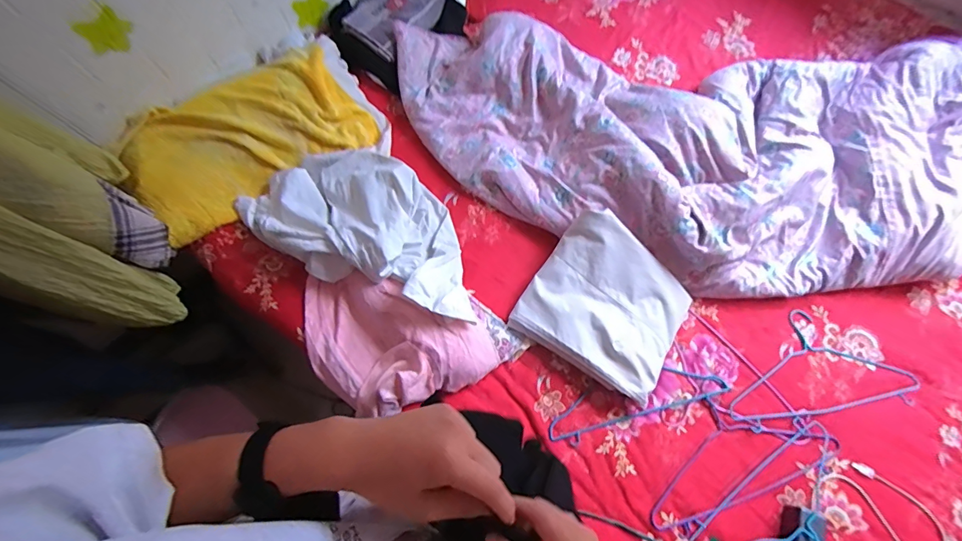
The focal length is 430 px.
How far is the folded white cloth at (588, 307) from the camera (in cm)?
92.8
